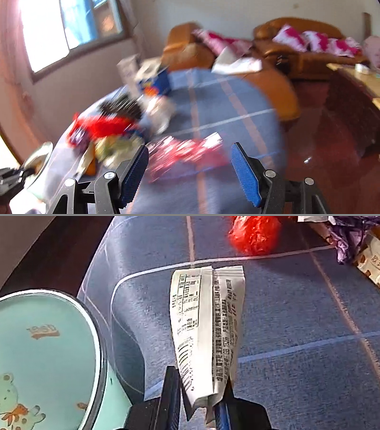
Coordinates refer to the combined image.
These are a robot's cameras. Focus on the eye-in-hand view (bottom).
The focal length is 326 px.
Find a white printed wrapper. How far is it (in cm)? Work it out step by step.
Pixel: (206, 328)
Edges: (172, 338), (240, 338)
Size in pixels = 240 − 172 = 68 px
Actual size ≈ 2.6 cm
Depth = focal length × actual size ÷ size in pixels = 326 × 2.6 ÷ 68 = 12.5 cm
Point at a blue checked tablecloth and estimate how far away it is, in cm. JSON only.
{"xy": [379, 393], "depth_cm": 13.8}
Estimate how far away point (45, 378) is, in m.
0.352
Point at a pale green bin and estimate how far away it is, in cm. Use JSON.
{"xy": [1, 387], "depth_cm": 32.2}
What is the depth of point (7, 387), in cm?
32.8
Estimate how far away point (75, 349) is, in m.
0.324
